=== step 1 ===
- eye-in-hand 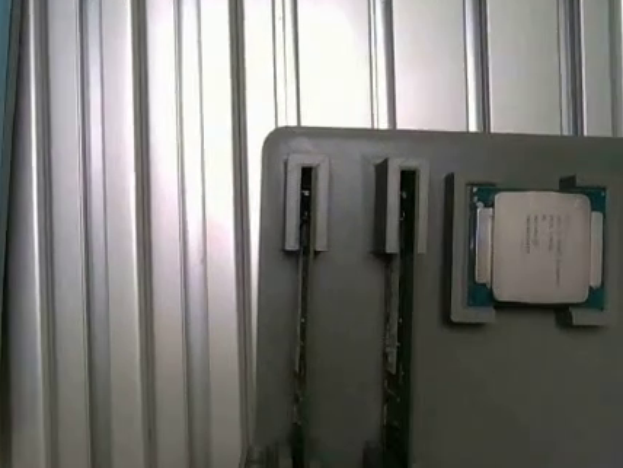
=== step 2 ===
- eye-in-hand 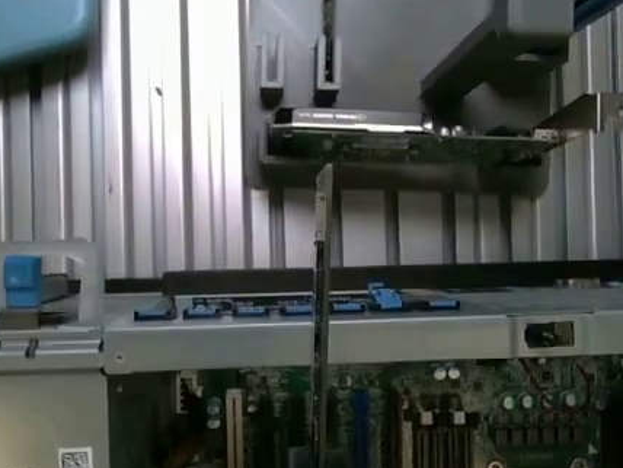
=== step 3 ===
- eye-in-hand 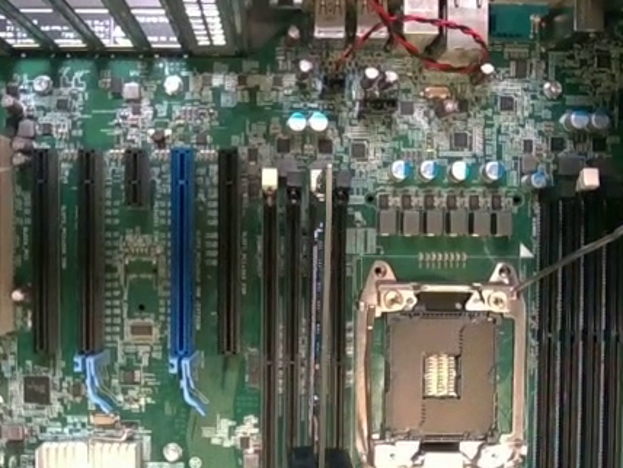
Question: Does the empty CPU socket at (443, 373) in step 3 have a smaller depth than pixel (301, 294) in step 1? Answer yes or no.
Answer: no

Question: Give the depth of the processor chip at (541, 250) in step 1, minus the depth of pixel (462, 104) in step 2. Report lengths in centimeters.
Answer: -17.7 centimetres

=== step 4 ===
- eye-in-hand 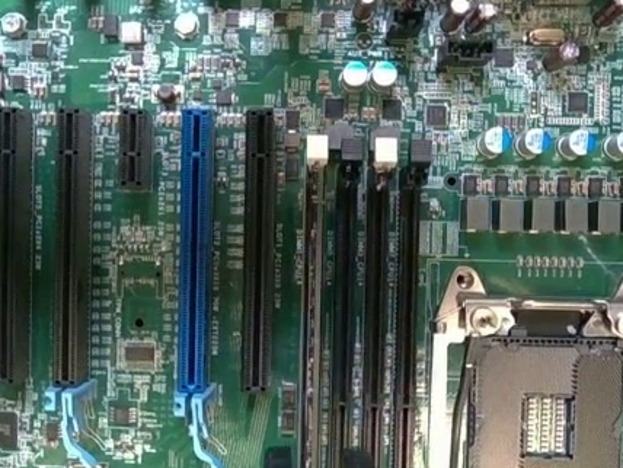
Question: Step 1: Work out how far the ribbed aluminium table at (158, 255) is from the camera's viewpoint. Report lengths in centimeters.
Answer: ~23.1 centimetres

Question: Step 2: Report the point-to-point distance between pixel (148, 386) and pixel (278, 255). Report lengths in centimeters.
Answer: ~13.3 centimetres

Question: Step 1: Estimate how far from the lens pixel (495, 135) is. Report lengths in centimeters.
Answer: ~23.8 centimetres

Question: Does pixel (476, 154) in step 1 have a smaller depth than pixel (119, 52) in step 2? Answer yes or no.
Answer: yes

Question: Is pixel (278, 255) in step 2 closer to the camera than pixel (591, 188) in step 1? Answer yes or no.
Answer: no

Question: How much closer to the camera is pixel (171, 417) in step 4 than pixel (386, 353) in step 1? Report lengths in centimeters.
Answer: 4.0 centimetres

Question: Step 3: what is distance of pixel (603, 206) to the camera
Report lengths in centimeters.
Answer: ~26.5 centimetres

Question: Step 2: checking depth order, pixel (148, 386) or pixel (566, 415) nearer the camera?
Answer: pixel (148, 386)

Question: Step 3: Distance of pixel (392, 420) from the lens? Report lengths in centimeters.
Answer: ~26.0 centimetres

